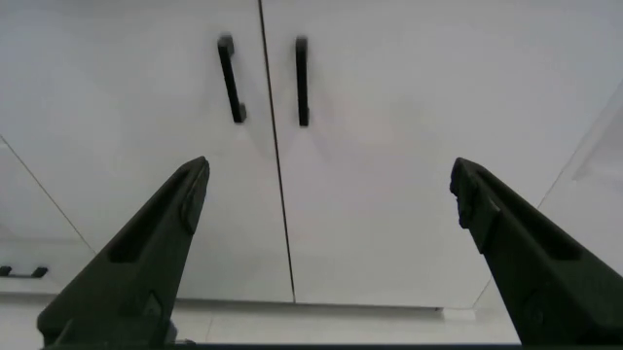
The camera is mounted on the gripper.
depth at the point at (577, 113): 381 millimetres
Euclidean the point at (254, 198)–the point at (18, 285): 691 millimetres
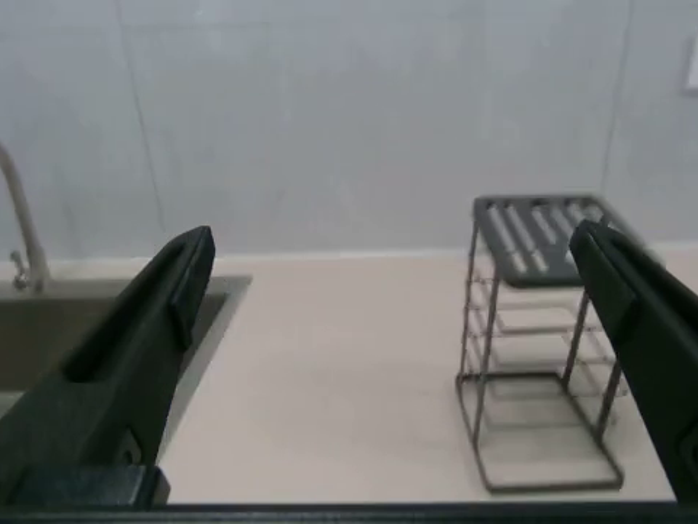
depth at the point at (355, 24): 716 millimetres
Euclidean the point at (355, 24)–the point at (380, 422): 572 millimetres
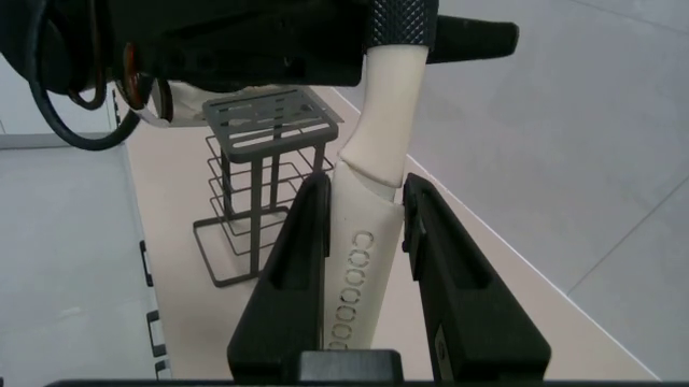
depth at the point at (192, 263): 446 millimetres
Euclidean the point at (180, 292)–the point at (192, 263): 43 millimetres
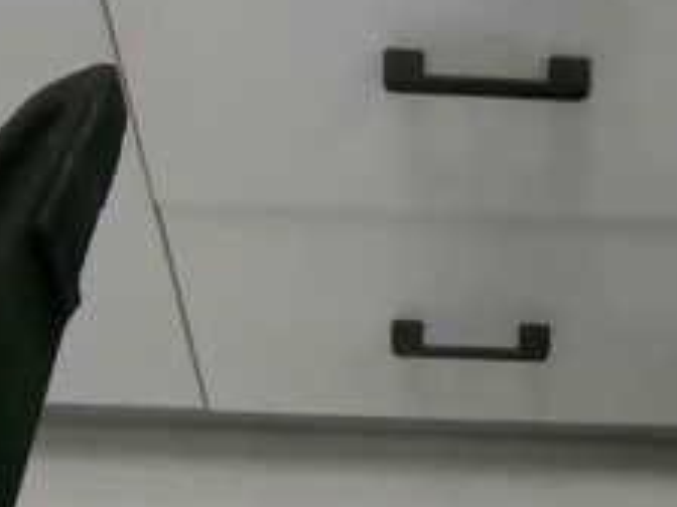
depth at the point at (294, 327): 636 millimetres
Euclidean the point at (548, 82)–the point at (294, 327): 247 millimetres
